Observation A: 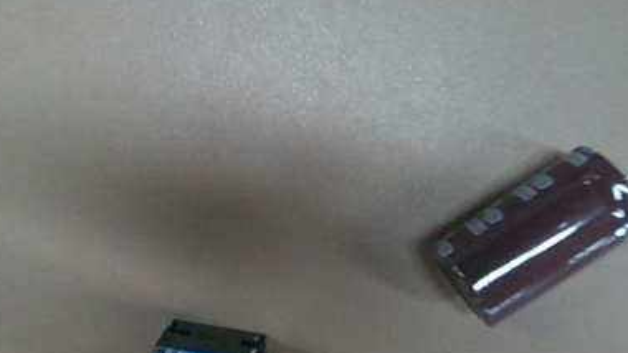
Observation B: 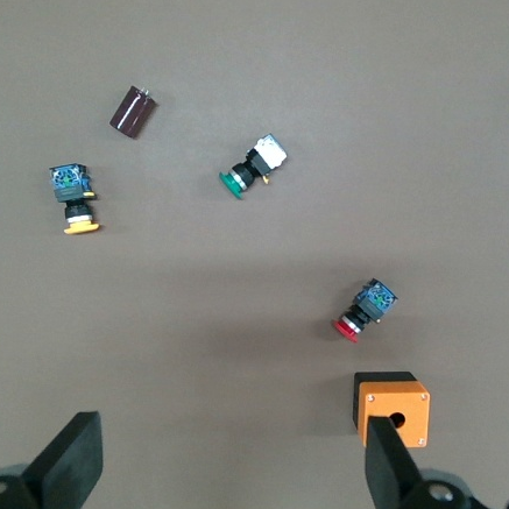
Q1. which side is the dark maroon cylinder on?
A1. left

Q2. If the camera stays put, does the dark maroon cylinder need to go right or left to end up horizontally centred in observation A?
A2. left

